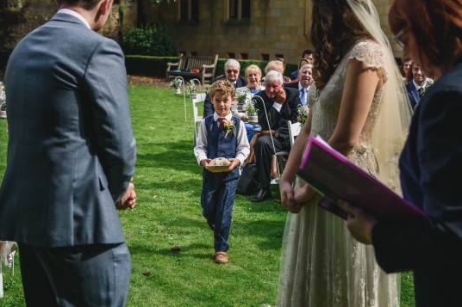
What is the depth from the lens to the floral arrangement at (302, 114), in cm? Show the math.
Edge pixels: (304, 105), (301, 124)
True span across the line of sight ≈ 26.2 cm
Apparent span = sqrt((304 - 301)^2 + (124 - 105)^2) = 19 px
Focal length ≈ 600 px
Distance = focal length * true span / apparent span = 600 * 26.2 / 19 = 827.4 cm
